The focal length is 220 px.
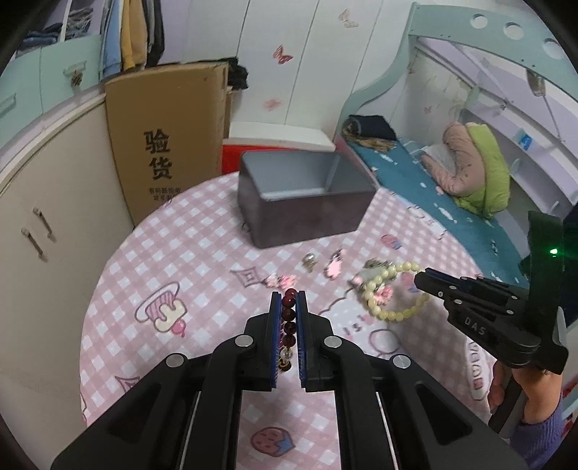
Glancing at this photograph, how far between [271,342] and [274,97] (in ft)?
5.08

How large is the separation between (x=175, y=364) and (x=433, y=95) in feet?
6.96

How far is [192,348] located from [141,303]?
0.07m

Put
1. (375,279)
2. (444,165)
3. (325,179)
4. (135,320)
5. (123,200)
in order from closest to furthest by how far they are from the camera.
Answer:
(135,320) < (375,279) < (325,179) < (123,200) < (444,165)

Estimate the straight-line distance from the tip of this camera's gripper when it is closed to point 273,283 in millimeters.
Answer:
88

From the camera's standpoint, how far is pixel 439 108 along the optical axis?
4.416 ft

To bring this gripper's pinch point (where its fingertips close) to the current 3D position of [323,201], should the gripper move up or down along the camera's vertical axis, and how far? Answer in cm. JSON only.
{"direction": "up", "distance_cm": 7.6}

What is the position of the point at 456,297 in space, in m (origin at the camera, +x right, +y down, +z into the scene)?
(0.141, 0.047, 0.148)

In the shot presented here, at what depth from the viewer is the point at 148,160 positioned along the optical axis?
717 millimetres

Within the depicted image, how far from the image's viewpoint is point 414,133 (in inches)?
60.99

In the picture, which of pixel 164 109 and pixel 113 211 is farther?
pixel 113 211

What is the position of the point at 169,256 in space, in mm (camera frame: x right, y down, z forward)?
(-128, 14, 212)

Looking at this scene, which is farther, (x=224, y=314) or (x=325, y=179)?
(x=325, y=179)

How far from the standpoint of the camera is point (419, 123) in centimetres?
147.2

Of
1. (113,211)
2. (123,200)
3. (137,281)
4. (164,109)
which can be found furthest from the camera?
(123,200)

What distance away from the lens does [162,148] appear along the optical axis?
696 mm

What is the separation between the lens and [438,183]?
1.25 metres

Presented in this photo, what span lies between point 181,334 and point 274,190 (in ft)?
0.73

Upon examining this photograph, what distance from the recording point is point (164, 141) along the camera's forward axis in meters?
0.68

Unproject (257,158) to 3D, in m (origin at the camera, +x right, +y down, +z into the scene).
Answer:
(-0.041, -0.102, 0.258)

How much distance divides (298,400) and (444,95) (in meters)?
2.19

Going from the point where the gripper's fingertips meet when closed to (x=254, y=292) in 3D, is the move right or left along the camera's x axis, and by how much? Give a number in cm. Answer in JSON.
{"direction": "left", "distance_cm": 3.4}

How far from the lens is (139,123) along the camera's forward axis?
0.59 meters

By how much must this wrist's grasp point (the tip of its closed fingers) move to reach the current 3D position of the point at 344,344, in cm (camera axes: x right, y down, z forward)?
(2.0, 0.3, -5.5)

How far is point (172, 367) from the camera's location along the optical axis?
0.06 metres

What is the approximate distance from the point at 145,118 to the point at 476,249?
1.60 m

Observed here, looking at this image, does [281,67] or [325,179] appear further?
[281,67]
